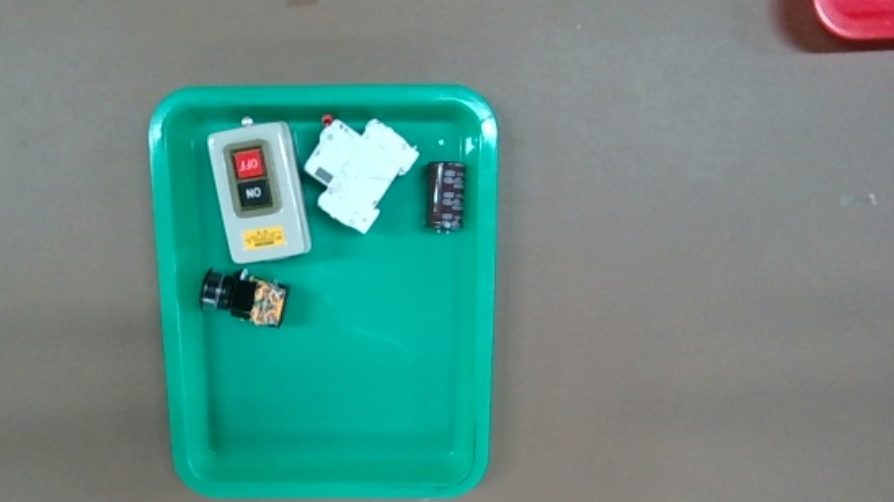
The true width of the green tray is 26.2 cm.
